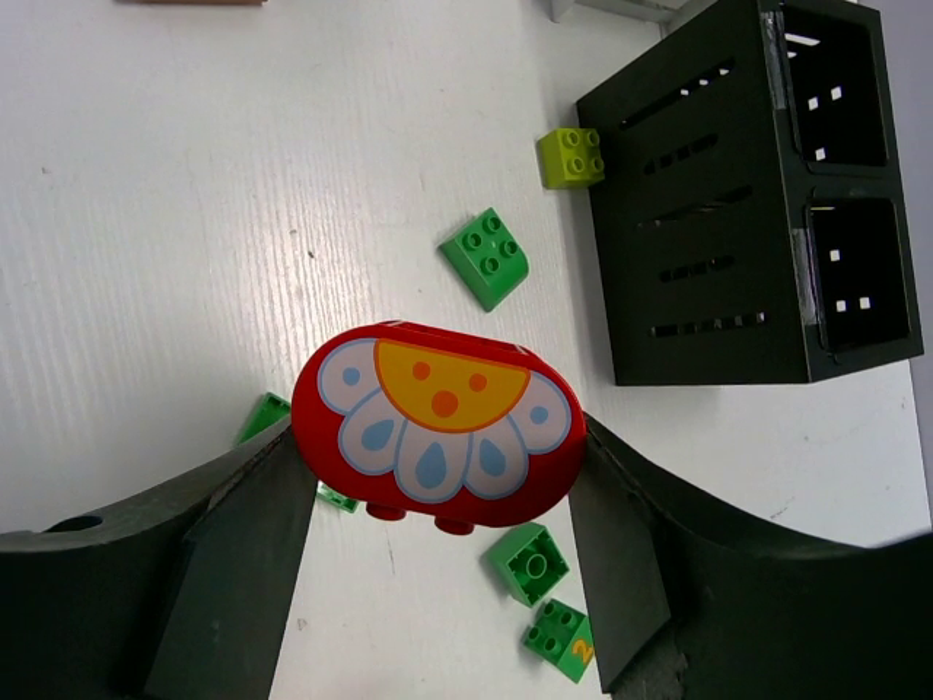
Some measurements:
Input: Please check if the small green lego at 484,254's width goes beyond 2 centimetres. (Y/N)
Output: Y
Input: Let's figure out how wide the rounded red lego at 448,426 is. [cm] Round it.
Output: 4 centimetres wide.
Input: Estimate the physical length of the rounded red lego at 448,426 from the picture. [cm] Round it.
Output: It's about 6 centimetres long.
